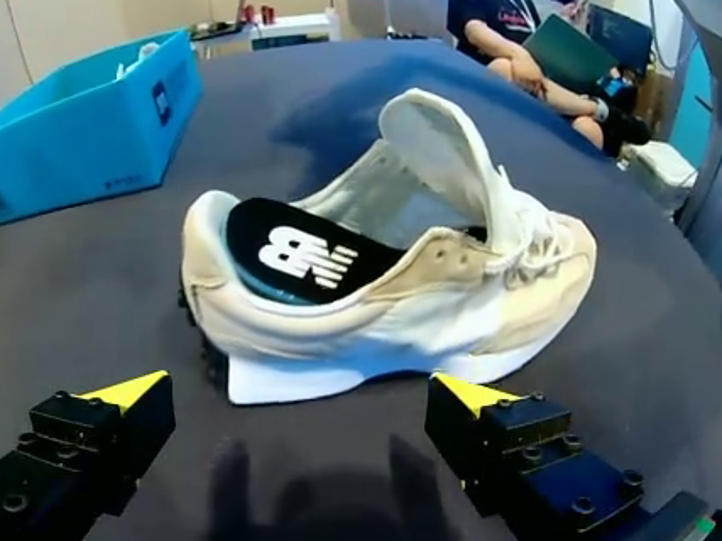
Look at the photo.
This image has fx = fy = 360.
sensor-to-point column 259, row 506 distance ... 164 mm
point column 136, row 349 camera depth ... 224 mm
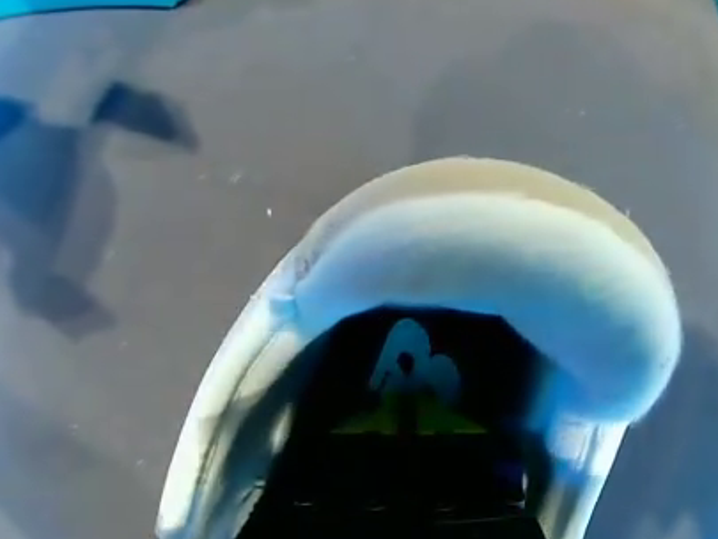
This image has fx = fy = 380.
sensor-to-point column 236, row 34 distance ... 158 mm
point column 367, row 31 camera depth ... 157 mm
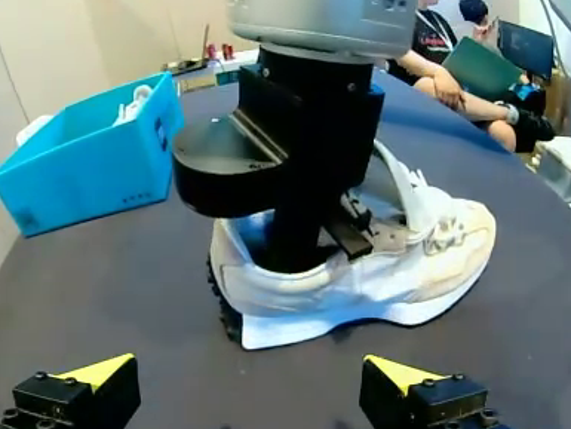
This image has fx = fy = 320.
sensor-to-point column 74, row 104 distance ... 633 mm
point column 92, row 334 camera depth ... 274 mm
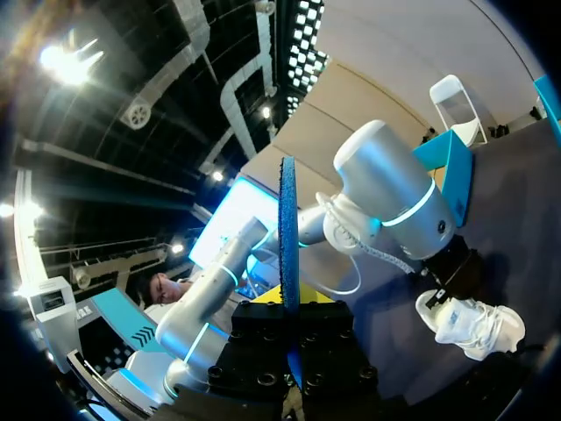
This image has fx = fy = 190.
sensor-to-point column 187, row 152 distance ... 4593 mm
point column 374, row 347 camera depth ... 423 mm
